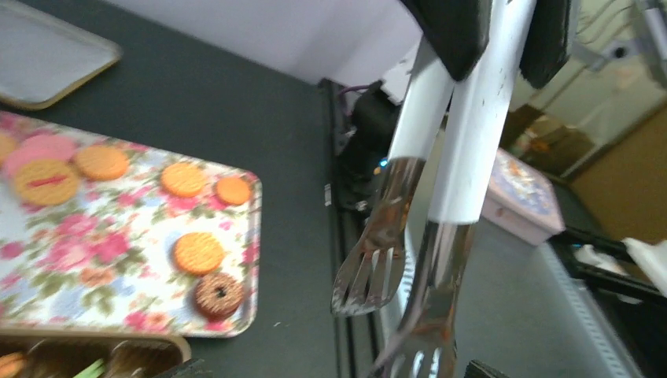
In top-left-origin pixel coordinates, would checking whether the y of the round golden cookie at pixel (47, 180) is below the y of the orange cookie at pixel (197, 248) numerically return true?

yes

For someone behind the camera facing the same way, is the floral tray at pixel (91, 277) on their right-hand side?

no

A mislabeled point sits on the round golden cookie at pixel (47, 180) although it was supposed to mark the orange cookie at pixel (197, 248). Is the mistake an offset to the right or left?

left

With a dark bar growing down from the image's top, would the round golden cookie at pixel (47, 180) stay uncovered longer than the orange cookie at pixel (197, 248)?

no

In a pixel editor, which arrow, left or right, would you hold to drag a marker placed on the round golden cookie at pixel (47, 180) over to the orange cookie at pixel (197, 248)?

right

